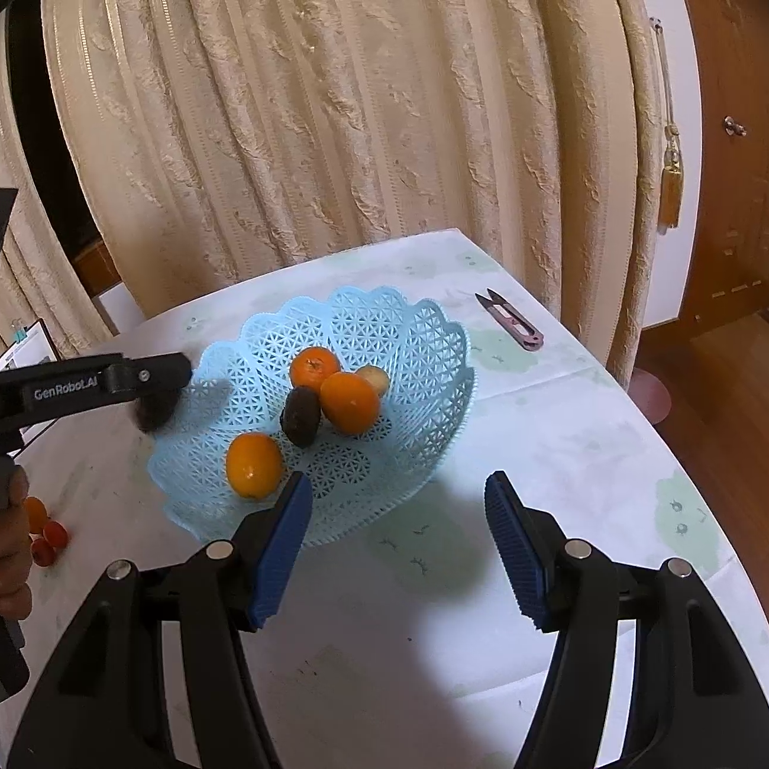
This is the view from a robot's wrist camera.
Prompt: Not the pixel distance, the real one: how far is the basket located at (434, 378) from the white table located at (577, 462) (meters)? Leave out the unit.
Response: 0.104

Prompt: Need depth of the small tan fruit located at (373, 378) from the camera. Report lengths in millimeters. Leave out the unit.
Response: 245

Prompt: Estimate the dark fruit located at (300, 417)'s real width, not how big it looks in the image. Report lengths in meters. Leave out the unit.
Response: 0.026

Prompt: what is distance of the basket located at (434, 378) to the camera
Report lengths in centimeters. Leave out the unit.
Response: 23.3

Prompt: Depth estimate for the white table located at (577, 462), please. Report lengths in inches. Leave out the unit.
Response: 7.6

